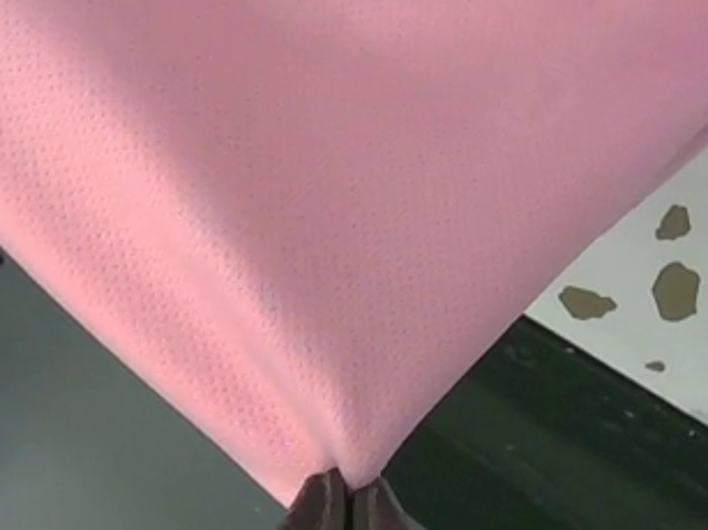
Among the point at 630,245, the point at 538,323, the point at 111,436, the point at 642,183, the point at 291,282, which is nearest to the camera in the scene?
the point at 291,282

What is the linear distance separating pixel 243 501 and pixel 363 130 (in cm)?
34.0

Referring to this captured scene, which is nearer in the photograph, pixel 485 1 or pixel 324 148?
pixel 324 148

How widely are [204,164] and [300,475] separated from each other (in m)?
0.052

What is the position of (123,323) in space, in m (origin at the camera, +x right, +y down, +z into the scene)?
(-0.038, 0.010, 0.151)

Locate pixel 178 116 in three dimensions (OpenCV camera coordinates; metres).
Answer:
(-0.028, -0.024, 0.150)

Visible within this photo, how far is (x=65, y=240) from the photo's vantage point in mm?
152

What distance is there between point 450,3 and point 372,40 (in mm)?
17

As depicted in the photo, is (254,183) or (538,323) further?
(538,323)

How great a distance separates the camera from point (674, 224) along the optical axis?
263mm

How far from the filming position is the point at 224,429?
14.9 cm

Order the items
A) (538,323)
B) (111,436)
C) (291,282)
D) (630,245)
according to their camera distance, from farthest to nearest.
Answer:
(111,436) → (538,323) → (630,245) → (291,282)

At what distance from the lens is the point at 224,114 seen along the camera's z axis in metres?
0.153

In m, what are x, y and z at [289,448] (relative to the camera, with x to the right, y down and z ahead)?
(-0.010, 0.029, 0.142)

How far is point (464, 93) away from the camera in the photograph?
163 millimetres

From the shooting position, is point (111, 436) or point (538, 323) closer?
point (538, 323)

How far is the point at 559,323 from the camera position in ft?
0.986

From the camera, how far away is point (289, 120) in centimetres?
15.6

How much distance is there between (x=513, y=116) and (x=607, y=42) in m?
0.026

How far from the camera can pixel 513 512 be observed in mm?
334

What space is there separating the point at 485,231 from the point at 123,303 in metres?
0.061

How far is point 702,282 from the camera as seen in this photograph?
0.263 meters
